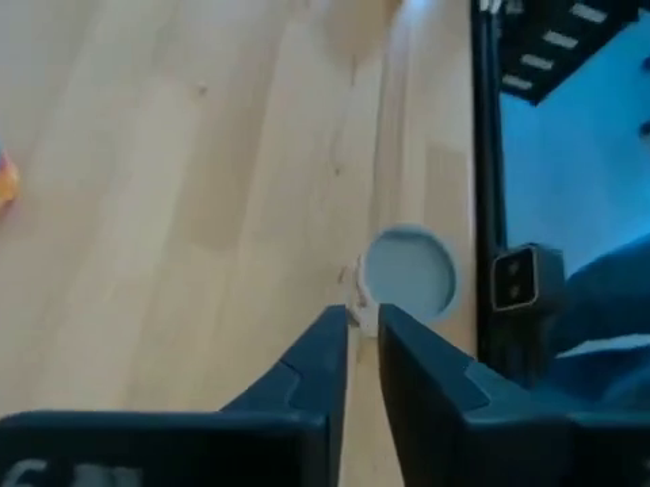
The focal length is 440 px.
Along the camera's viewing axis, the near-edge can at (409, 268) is 27.5 centimetres out.
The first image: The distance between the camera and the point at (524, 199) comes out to 149.0 centimetres.
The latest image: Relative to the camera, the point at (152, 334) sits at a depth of 26.8 centimetres.
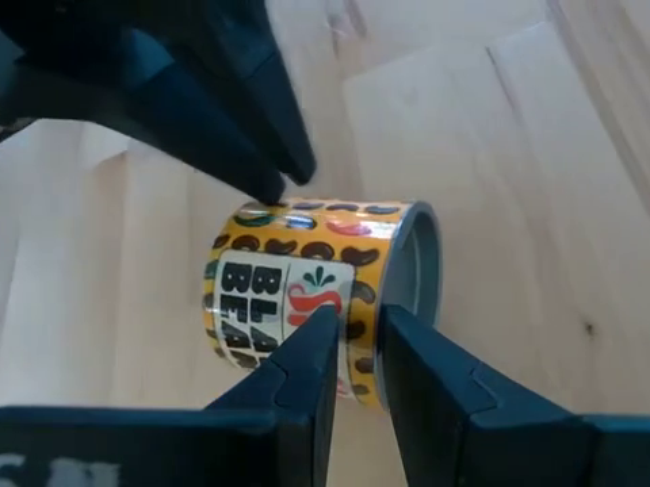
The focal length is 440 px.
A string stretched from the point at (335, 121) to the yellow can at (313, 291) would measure 12.3 centimetres.
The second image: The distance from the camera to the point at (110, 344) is 22.1 centimetres.
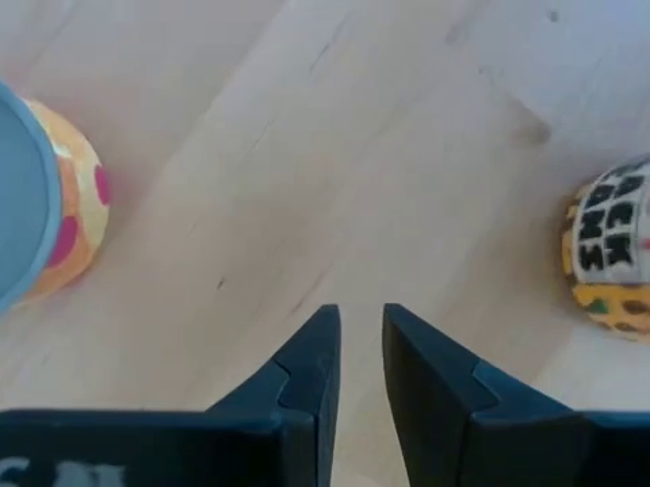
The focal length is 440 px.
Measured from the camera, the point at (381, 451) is 14.4 centimetres away.
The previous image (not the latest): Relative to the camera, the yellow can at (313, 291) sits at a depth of 11.5 centimetres.
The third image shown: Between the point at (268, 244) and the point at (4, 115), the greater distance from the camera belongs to the point at (268, 244).
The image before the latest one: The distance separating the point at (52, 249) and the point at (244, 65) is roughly 22.2 centimetres.
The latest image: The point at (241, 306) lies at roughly 13.5 centimetres from the camera.
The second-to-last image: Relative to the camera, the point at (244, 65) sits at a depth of 11.2 centimetres.
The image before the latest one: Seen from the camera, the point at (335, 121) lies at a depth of 21.4 centimetres.
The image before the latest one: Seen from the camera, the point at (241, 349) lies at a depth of 13.1 centimetres.
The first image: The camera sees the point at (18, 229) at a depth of 26.7 centimetres.
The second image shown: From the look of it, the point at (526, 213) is 16.2 centimetres from the camera.
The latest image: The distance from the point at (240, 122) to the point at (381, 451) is 11.5 centimetres.
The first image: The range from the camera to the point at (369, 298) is 26.2 centimetres.
